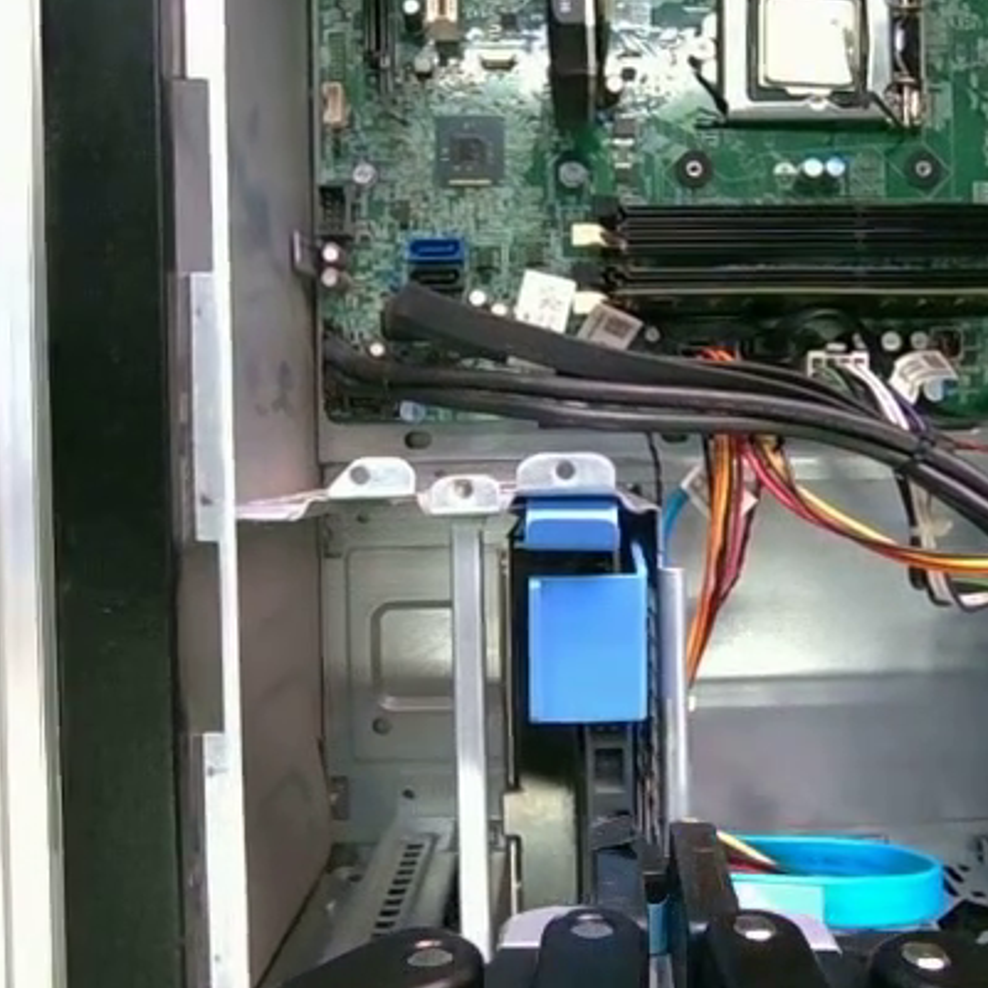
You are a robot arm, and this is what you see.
Q1. Splitting the image down the middle and listing items per half, on which half's list, right or left, does the motherboard at (643, 107) not appear?
Options: left | right
A1. left

Q2. Suppose the motherboard at (643, 107) and a cup placed at the exact middle of the image trade positions. Which way does the cup travel, right or left?
Options: right | left
A2. right

